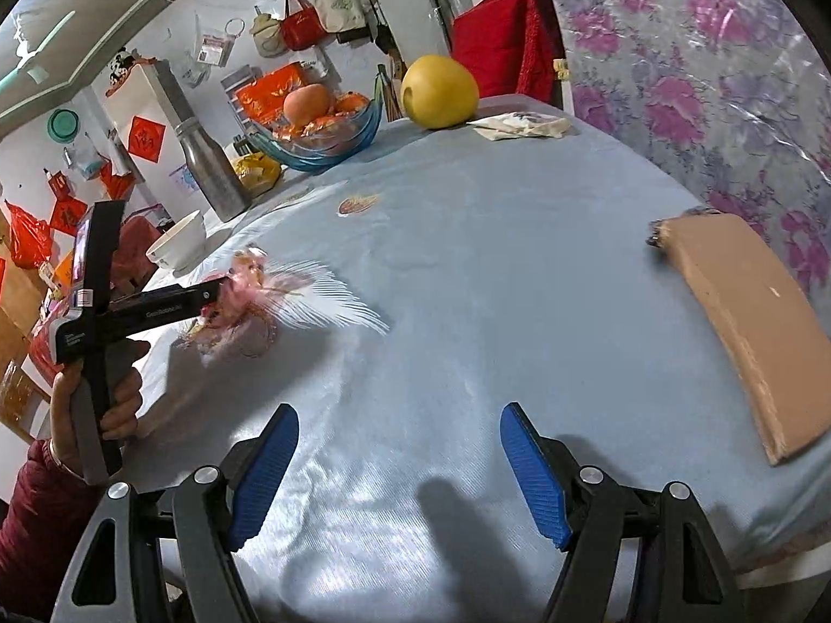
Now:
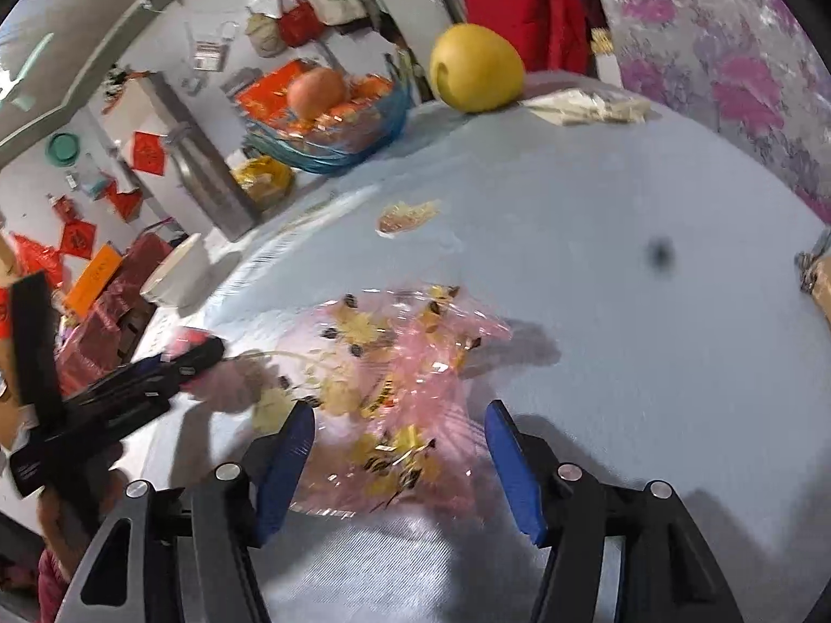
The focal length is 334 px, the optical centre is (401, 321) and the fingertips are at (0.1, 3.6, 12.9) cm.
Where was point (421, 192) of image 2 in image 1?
[376, 187]
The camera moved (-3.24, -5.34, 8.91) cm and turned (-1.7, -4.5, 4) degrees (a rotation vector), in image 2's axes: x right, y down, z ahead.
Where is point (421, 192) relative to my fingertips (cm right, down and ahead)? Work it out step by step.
Match in image 1: (376, 187)
Lens distortion: too large to triangulate
Estimated depth ≈ 28.3 cm
Right of the camera ≈ 1.7 cm
Down from the camera ≈ -11.6 cm
Offset = (right, down, depth) - fingertips = (1.7, -11.6, 28.3) - (0.1, 3.6, 12.9) = (1.6, -15.2, 15.4) cm
Between the fingers? no
